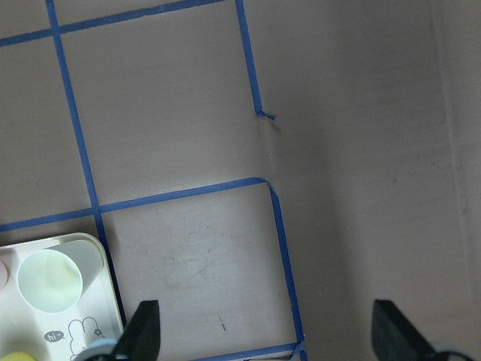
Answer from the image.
Right now, the cup located at [57, 274] is 37.9 centimeters from the gripper tips.
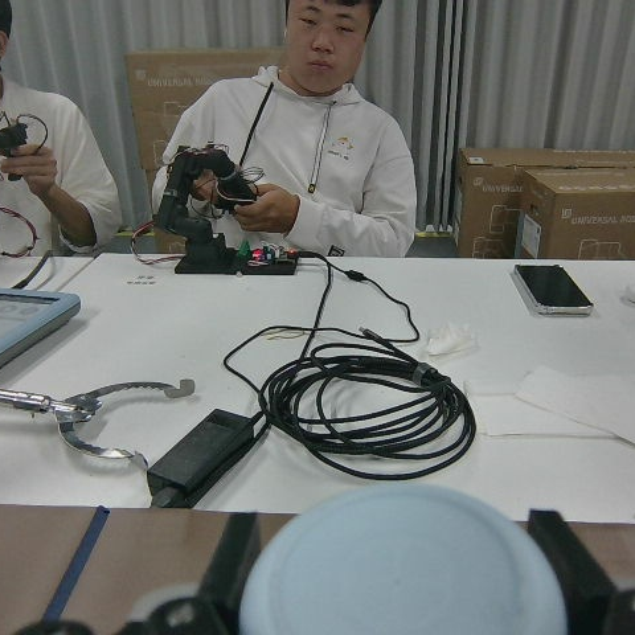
Right now, the light blue cup located at [386, 558] is 2.0 centimeters from the gripper tips.
